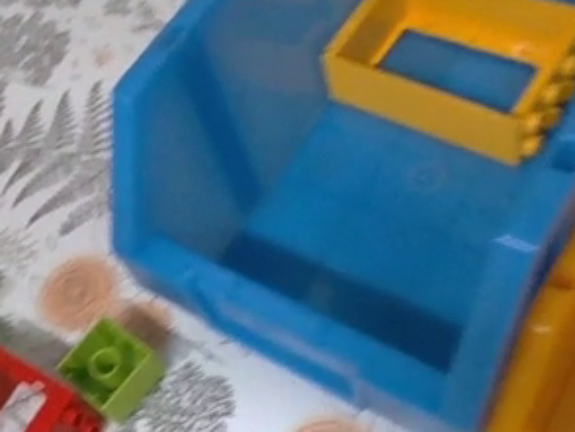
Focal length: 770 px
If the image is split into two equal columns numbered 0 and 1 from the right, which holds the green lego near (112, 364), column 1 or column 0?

column 1

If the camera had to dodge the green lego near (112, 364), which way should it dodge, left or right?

right

